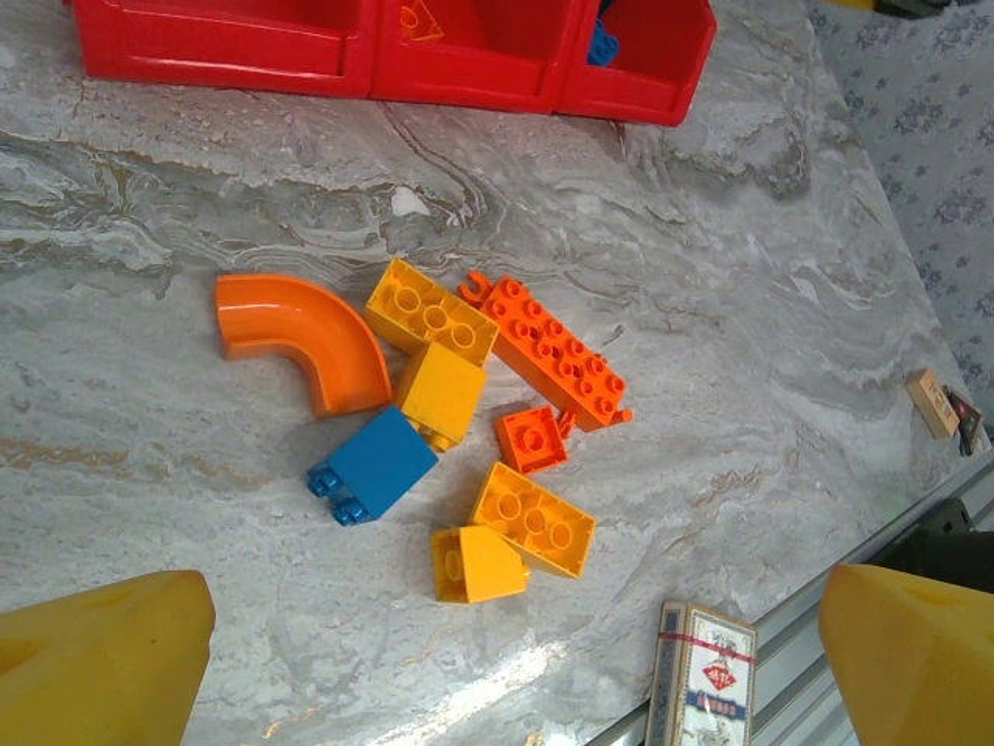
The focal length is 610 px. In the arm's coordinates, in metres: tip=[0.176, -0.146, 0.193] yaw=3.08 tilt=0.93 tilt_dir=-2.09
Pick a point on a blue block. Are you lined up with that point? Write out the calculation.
Blue block: at (381, 462)
Spot straight below the gripper: (276, 598)
Offset right in the picture ≈ 0.029 m
Offset up in the picture ≈ 0.053 m
Picture right, in the arm's axes = (cos(yaw), sin(yaw)) = (cos(3.08), sin(3.08)) = (-0.998, 0.062)
Picture up, in the arm's axes = (-sin(yaw), cos(yaw)) = (-0.062, -0.998)
Move = offset right * picture right + offset up * picture up = 0.029 * (-0.998, 0.062) + 0.053 * (-0.062, -0.998) = (-0.032, -0.051) m
New position = tip + move = (0.176, -0.146) + (-0.032, -0.051) = (0.144, -0.197) m
Length of the move = sqrt((-0.032)^2 + (-0.051)^2) = 0.060 m
Lined up (within 0.02 m)? 0.060 >= 0.02, so no
